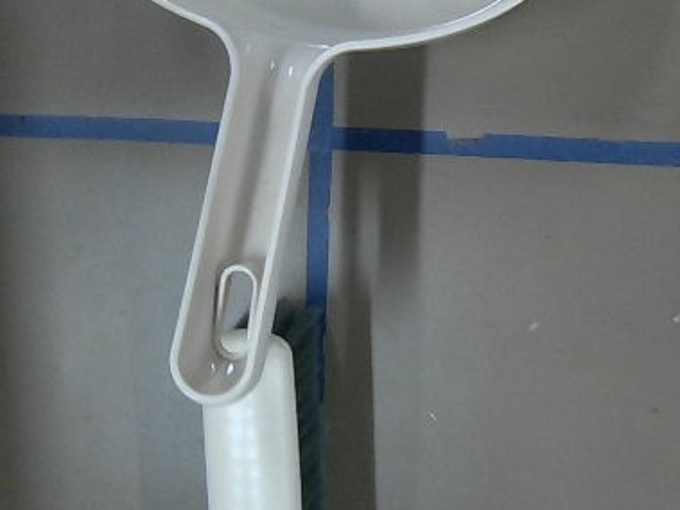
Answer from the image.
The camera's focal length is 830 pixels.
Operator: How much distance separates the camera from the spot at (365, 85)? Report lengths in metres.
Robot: Approximately 0.356 m.
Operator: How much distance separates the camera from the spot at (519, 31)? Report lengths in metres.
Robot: Approximately 0.339 m.
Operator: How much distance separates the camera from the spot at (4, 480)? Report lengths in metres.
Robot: Approximately 0.422 m.
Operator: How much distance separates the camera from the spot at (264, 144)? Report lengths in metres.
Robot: Approximately 0.299 m.
